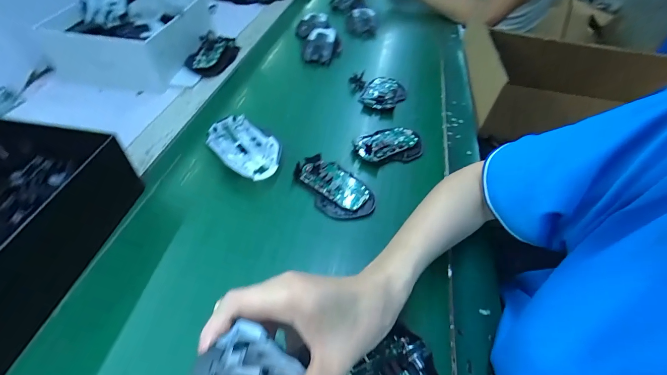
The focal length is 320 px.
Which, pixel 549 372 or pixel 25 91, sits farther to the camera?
pixel 25 91

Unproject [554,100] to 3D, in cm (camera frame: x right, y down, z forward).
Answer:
(62.1, -24.4, 89.8)

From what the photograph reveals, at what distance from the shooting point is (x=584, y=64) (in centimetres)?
80.4

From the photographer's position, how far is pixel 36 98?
1.721 ft

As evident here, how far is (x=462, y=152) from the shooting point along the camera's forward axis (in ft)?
1.64

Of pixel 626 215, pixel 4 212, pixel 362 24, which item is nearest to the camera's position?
pixel 626 215

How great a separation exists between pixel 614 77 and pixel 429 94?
1.904 ft

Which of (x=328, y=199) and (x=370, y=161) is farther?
(x=370, y=161)

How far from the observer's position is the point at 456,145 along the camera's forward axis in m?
0.50

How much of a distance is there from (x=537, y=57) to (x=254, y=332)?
34.29 inches

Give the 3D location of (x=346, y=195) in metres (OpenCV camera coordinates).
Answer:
(0.017, 0.010, 0.415)

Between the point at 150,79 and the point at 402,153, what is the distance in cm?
44.5

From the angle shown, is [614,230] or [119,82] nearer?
[614,230]

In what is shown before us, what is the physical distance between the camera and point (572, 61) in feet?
2.58

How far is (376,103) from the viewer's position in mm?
557

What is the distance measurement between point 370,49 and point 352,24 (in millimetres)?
81

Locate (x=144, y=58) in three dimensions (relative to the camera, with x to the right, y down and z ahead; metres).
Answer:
(-0.306, -0.209, 0.518)

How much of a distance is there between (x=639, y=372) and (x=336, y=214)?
0.28m

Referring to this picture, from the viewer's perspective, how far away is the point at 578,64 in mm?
798

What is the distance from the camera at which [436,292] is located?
0.35m

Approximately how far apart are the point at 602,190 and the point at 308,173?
298 mm

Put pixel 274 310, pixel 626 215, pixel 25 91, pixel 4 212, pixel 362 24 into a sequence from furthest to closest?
1. pixel 362 24
2. pixel 25 91
3. pixel 4 212
4. pixel 626 215
5. pixel 274 310

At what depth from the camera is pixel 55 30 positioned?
50.4 centimetres
